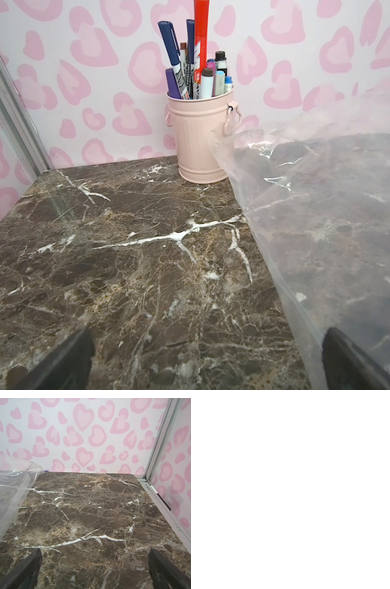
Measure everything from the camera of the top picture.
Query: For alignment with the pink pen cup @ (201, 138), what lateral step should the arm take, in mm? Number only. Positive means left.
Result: 5
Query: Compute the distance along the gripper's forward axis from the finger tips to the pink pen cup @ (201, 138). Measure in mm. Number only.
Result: 278
